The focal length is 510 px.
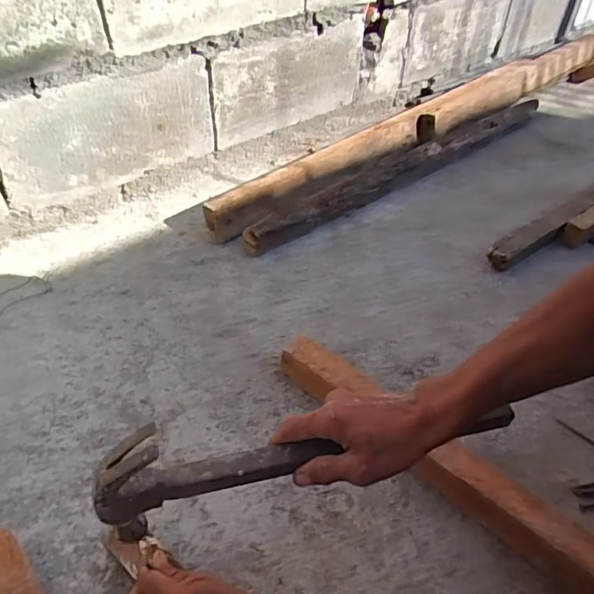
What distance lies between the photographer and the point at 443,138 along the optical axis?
1129 mm

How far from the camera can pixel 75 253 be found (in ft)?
2.962

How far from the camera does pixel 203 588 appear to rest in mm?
458

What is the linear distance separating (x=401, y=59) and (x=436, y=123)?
0.217 meters

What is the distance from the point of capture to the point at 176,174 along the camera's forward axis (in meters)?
1.019

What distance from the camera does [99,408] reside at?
677 millimetres

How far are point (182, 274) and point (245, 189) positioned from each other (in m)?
0.195

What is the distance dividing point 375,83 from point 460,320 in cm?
68.8

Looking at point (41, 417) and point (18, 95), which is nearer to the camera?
point (41, 417)

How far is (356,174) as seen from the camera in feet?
3.291

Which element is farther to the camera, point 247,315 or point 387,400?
point 247,315

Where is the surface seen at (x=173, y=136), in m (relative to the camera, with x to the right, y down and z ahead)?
(-0.236, -0.304, 0.974)

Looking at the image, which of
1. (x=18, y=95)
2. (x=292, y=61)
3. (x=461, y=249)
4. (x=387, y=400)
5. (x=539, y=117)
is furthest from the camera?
(x=539, y=117)

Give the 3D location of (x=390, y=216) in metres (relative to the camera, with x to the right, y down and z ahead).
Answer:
(0.182, -0.157, 1.000)

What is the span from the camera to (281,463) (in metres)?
0.410

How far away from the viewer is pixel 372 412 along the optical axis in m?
0.404

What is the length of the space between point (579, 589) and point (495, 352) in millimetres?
330

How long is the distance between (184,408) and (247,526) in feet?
0.584

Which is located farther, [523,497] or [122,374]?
[122,374]

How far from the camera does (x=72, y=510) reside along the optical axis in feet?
1.913

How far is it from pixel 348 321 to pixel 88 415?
395 millimetres

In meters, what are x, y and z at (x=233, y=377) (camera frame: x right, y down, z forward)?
(-0.089, 0.114, 0.720)

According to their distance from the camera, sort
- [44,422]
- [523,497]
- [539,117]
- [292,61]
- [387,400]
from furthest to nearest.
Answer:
[539,117]
[292,61]
[44,422]
[523,497]
[387,400]
